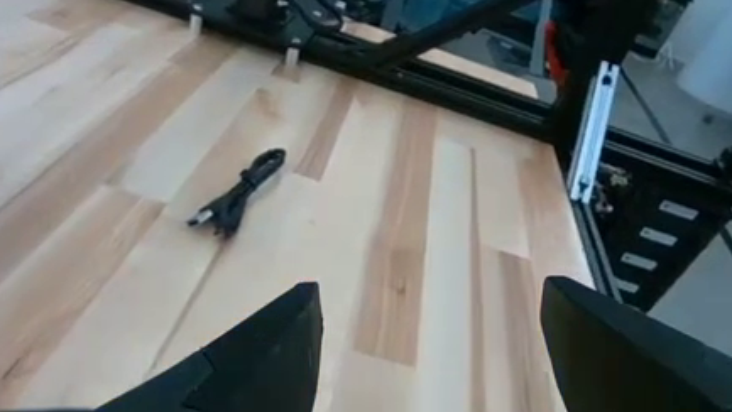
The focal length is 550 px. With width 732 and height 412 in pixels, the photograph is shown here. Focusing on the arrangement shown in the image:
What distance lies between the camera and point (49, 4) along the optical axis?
53.7cm

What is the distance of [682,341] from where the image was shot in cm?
7.4

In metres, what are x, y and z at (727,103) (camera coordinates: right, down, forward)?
(2.592, -0.732, 3.824)

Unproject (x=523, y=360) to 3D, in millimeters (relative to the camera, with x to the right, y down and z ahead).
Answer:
(100, 98, 344)

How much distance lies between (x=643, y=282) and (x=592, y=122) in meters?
0.265

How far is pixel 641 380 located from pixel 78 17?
59.5cm

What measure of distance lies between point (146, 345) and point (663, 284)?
2.129 ft

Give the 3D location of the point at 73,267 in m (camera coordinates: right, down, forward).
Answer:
(-0.160, 0.034, 0.302)

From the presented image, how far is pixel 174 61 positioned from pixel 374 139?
20.2cm

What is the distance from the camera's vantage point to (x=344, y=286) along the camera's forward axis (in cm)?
35.2

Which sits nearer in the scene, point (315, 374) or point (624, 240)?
point (315, 374)

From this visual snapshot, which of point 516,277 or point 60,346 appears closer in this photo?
point 60,346

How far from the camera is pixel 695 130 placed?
11.601 feet

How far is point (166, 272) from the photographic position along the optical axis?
0.318 metres

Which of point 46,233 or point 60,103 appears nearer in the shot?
point 46,233

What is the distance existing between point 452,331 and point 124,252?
0.204 m

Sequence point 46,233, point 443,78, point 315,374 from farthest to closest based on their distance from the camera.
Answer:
point 443,78
point 46,233
point 315,374

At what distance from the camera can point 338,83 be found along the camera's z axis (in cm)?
59.0

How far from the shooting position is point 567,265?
0.443 meters

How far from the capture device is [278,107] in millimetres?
510

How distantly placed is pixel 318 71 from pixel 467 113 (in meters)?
0.173

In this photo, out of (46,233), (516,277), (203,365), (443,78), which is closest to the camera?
(203,365)

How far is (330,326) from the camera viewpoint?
321mm
